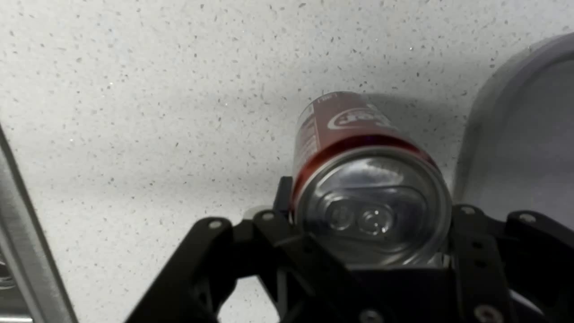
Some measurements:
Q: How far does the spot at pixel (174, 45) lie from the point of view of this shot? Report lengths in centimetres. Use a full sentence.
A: Seen from the camera, the spot at pixel (174, 45) lies at a depth of 22.0 cm.
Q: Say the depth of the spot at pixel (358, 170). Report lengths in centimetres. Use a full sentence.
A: The camera sees the spot at pixel (358, 170) at a depth of 12.4 cm.
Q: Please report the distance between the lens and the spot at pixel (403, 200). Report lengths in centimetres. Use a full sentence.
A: The estimated depth of the spot at pixel (403, 200) from the camera is 12.6 cm.
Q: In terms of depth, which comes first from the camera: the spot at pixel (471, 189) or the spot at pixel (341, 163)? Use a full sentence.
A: The spot at pixel (471, 189) and the spot at pixel (341, 163) differ in depth, and the closer of them is the spot at pixel (341, 163).
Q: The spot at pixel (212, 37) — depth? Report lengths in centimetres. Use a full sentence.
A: The spot at pixel (212, 37) has a depth from the camera of 21.7 cm.
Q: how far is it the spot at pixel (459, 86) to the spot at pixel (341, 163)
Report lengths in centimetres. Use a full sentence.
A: The spot at pixel (459, 86) and the spot at pixel (341, 163) are 15.1 cm apart.
